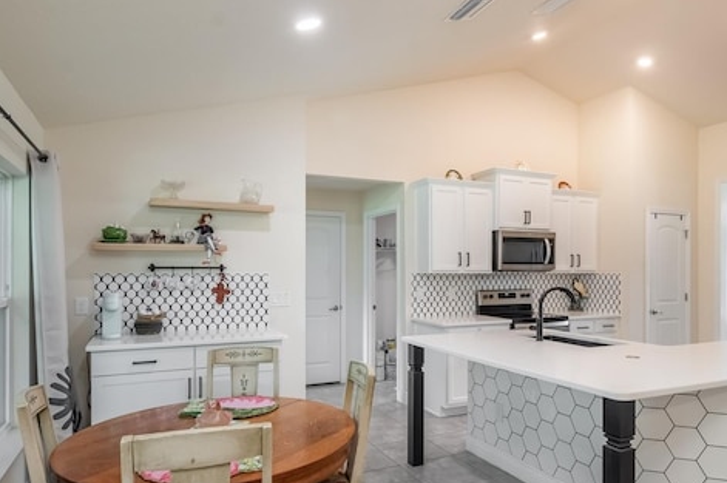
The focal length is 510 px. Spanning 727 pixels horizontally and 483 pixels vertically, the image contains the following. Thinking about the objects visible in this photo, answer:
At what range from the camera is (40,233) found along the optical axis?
2.97 m

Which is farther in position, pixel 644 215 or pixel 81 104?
pixel 644 215

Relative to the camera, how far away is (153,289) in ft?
12.7

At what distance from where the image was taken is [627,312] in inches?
207

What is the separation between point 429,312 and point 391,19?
112 inches

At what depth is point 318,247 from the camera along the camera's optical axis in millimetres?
5774

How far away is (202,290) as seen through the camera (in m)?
4.00

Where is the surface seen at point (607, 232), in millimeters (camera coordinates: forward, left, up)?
(5509, -2672, 100)

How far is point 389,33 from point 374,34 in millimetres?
112

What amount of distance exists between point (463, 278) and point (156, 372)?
303 cm

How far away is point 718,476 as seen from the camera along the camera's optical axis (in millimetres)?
2279

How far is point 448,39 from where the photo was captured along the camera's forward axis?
3742mm

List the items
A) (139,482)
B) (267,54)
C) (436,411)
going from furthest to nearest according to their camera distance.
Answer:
1. (436,411)
2. (267,54)
3. (139,482)

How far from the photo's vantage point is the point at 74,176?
12.2 feet

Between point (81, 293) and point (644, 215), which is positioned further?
point (644, 215)

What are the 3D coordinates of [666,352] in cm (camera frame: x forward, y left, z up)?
(269, -163, -60)

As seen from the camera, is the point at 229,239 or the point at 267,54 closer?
the point at 267,54

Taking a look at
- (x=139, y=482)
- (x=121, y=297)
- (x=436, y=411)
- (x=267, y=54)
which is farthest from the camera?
(x=436, y=411)

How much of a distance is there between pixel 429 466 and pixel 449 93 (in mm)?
3564

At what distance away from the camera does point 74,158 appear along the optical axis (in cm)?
374

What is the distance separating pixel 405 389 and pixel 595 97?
12.5 ft

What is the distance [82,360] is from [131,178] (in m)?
1.35

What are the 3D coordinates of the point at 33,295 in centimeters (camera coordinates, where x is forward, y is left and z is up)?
(306, 192, -32)
